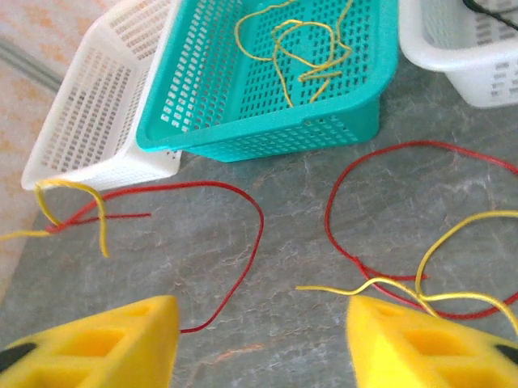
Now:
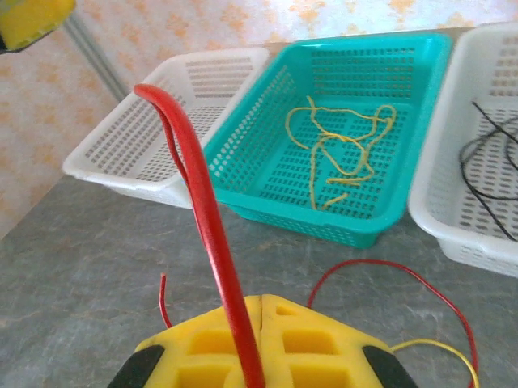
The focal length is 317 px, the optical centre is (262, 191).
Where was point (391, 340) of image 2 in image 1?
[435, 231]
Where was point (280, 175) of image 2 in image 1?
[251, 101]
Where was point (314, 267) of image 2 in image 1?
[320, 184]
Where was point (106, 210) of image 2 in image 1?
[92, 213]
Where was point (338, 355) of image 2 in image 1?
on the gripper
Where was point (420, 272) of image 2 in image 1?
[446, 140]
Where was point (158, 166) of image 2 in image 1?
hidden
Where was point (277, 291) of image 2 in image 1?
[287, 226]
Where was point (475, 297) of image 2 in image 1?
out of view
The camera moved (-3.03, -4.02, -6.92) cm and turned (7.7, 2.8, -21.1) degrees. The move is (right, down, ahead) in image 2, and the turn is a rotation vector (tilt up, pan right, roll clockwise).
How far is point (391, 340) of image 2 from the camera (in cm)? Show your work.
Match in image 1: (435, 231)
Lens distortion: small
Corrected for the turn = (435, 231) rotated by (-7.7, -2.8, 21.1) degrees = (388, 331)
Shift in y = 331 − 340 = -9 px, too small to triangulate
Depth by eye ≈ 31.3 cm
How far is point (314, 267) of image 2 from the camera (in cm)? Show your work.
Match in image 1: (320, 184)
Lens distortion: small
Corrected for the turn = (320, 184) rotated by (-7.7, -2.8, 21.1) degrees = (296, 244)
Shift in y = 244 − 267 = -23 px
Pixels from centre = 244 − 191 = 53 px
Depth = (focal length × move down − pixels from centre × move ahead) / shift = (317 × (-4.02) − 53 × (-6.92)) / (-23) = (-1274.34 − (-366.76)) / (-23) = -907.58 / (-23) = 39.5 cm
